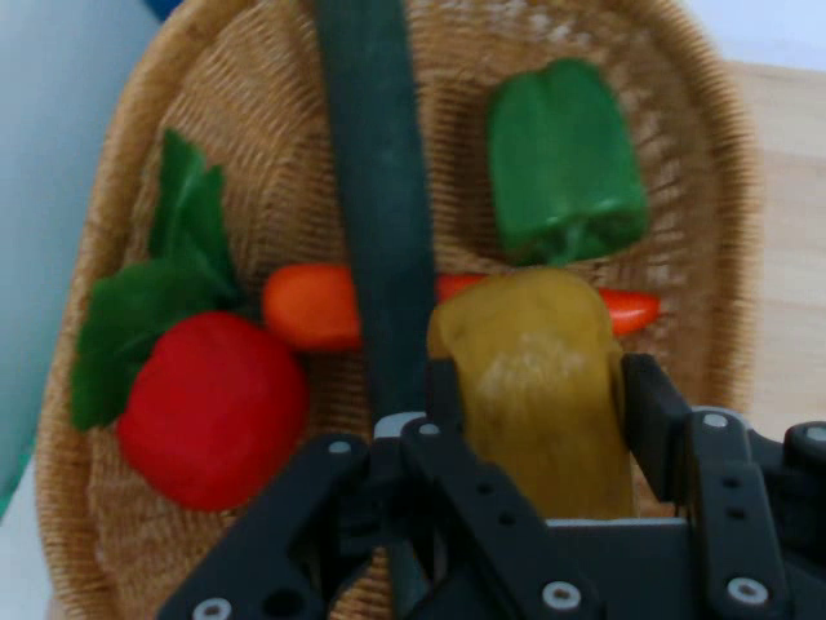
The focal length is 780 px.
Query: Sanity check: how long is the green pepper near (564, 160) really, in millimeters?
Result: 82
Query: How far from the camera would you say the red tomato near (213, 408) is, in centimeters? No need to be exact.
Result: 31
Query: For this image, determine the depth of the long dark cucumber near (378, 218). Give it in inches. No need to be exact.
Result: 12
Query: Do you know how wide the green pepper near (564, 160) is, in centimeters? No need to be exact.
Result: 6
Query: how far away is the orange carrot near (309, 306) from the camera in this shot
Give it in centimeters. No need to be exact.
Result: 34
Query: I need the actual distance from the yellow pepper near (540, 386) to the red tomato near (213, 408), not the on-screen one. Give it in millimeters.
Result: 162
